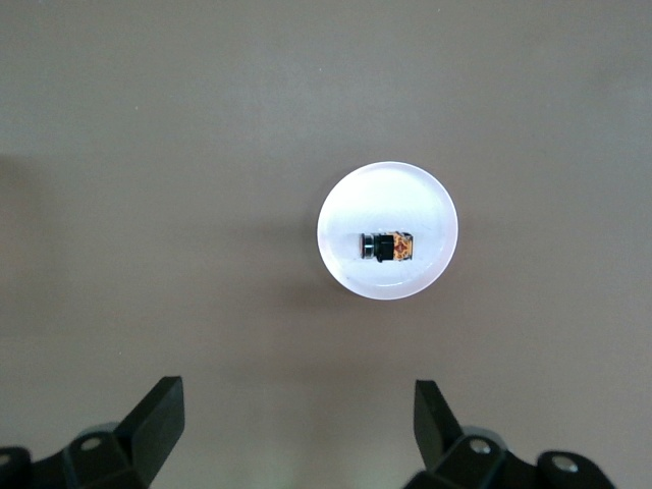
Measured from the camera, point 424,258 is 0.542 m away.
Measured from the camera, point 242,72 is 0.495 m away.
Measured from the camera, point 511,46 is 0.487 m away.
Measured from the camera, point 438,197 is 0.518 m away.
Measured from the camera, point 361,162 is 0.519 m away.
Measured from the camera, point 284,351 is 0.578 m away.
